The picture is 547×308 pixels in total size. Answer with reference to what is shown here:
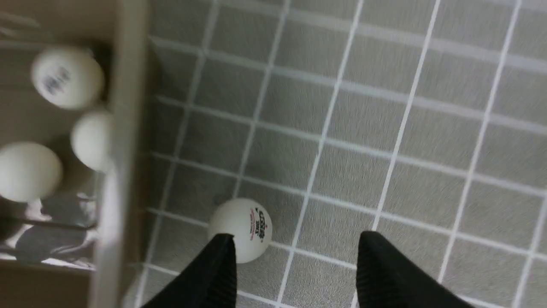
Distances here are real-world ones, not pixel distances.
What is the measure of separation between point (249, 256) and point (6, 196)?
0.538 feet

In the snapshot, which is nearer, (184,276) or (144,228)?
(184,276)

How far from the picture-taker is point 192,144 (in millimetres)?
267

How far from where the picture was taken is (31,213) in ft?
0.937

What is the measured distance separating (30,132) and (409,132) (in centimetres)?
26.9

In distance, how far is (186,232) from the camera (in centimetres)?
26.9

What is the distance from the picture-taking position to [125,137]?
0.559ft

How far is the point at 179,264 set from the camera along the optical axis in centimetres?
27.1

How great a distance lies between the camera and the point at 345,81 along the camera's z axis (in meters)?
0.253

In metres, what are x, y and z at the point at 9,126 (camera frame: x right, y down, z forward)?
(-0.202, -0.026, 0.289)

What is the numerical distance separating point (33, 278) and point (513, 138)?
1.109 ft

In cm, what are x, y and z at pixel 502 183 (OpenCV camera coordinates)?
(13.6, 1.4, 24.0)

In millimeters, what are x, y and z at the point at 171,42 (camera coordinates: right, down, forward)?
(-76, -82, 269)

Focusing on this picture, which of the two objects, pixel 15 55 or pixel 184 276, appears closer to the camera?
pixel 184 276

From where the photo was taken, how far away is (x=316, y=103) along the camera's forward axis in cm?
25.5

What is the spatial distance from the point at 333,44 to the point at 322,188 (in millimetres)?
95

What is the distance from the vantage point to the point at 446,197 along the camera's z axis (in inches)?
9.64

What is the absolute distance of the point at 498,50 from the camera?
24.0cm

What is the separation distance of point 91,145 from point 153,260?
90 mm

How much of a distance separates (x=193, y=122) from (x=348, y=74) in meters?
0.109
